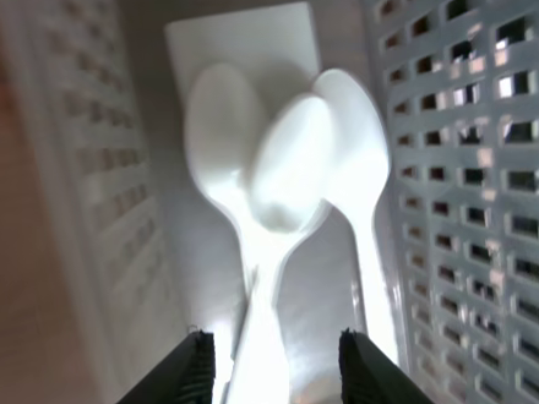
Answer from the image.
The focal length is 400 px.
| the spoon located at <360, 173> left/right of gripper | Right |
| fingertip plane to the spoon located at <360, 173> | 10.0cm |
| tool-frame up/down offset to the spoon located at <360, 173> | Up: 0.9cm |
